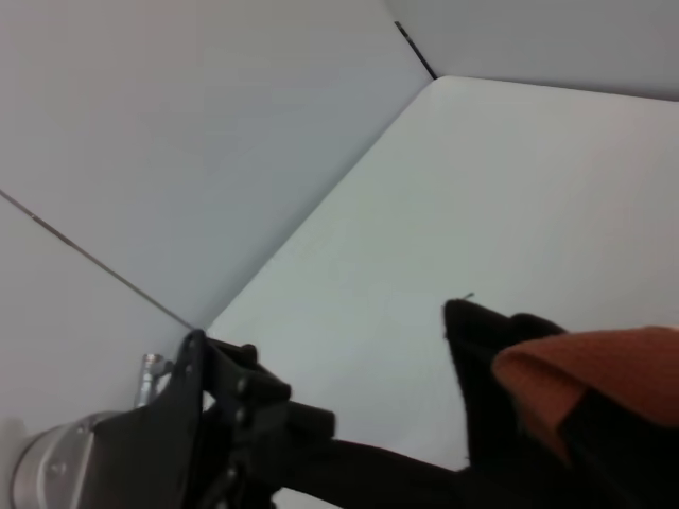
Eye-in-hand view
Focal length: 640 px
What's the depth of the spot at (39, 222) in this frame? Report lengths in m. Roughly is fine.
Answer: Around 0.62 m
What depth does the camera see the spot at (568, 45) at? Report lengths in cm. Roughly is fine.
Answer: Around 55 cm
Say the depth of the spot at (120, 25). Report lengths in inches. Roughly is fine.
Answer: Around 24 in
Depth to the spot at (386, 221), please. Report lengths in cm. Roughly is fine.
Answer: Around 63 cm
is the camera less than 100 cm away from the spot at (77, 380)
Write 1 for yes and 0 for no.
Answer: 1
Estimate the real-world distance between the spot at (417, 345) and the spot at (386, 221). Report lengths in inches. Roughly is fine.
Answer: Around 7 in
